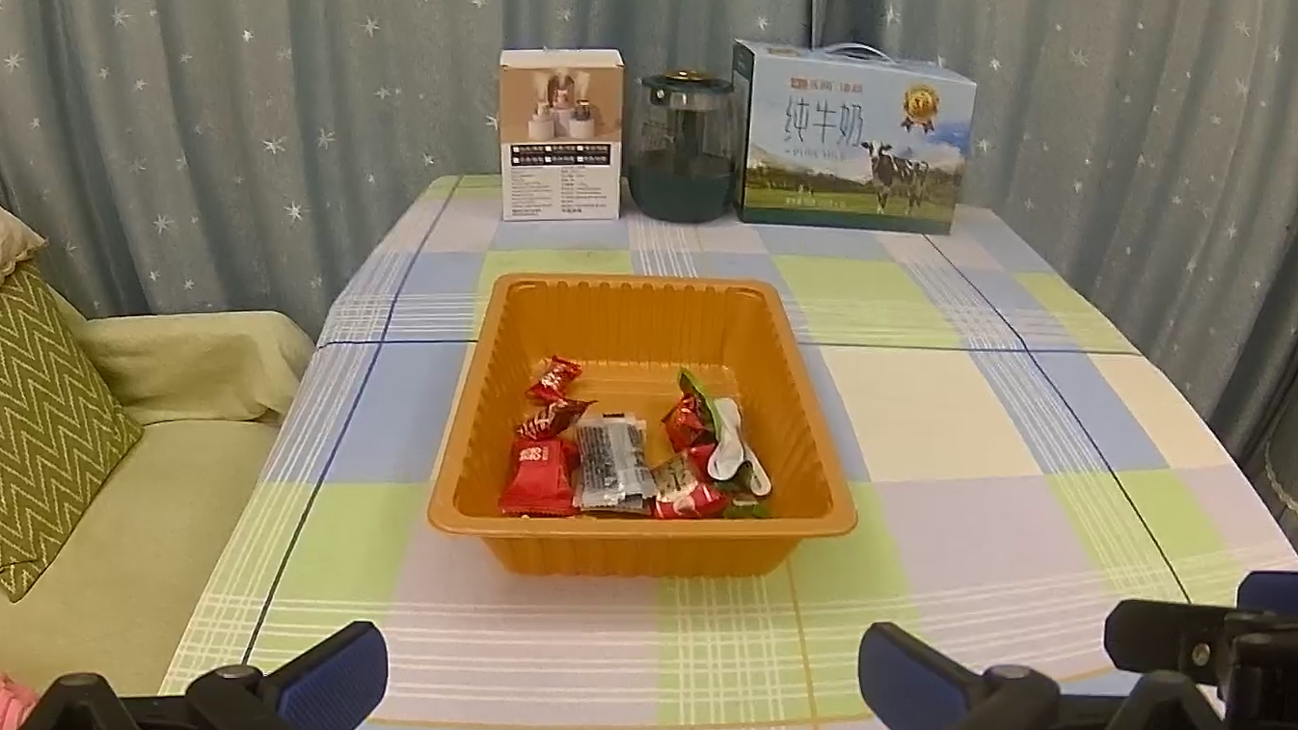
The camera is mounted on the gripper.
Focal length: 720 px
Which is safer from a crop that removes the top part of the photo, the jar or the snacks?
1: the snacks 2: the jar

1

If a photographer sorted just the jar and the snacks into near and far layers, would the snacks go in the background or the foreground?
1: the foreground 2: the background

1

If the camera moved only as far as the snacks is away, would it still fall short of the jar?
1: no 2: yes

2

